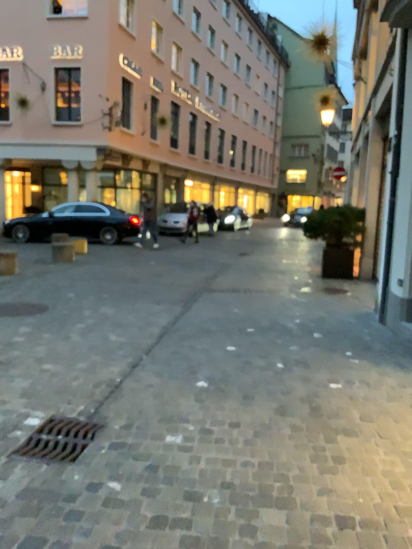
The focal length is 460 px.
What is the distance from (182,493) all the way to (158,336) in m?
2.60

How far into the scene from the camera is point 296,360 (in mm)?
3998

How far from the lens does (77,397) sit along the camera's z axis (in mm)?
3227

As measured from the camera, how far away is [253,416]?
2947mm

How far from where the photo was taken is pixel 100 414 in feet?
9.78

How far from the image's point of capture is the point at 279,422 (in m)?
2.87

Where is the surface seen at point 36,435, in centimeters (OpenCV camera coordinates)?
(-98, 97, 270)

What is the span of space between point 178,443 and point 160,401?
1.96 ft

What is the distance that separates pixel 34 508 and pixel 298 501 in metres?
1.17

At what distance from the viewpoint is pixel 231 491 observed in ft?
7.08

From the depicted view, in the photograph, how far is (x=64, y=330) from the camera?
4711mm

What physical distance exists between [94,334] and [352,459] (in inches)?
115

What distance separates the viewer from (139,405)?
3102mm

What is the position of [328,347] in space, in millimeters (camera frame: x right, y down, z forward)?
(1160, 744, 4359)

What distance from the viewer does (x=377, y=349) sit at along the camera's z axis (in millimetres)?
4320

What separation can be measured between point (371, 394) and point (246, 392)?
89cm

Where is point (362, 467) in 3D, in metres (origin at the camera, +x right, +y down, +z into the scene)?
(0.81, 1.02, 2.38)
